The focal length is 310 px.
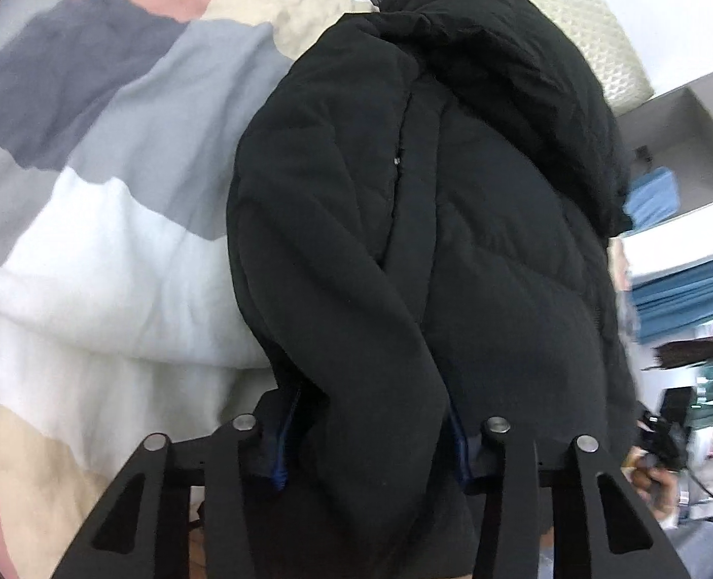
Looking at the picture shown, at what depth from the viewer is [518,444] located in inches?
2.48

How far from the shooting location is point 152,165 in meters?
0.119

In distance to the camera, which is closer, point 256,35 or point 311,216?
point 311,216

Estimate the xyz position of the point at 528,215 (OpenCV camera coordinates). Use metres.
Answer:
(0.118, -0.051, 0.187)

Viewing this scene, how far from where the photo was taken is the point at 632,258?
4.106 feet

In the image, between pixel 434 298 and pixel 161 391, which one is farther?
pixel 434 298

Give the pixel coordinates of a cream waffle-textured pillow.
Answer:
[577, 16]

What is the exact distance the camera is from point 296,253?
0.092 m

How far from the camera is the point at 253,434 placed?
7.0cm

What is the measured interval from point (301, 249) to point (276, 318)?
0.022 m

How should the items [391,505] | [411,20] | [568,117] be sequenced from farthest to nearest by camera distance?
[568,117]
[411,20]
[391,505]

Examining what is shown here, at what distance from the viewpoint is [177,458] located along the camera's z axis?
6.3 cm

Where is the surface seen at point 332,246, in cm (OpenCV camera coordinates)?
(-0.7, -1.3, 9.1)

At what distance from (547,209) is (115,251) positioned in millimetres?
278

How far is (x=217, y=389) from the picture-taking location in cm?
11.4

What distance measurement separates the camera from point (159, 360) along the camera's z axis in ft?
0.333

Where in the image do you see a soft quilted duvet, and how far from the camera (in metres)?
(121, 234), 0.103 metres

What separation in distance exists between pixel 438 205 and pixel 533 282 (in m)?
0.070

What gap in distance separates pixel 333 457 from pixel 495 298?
0.332 feet
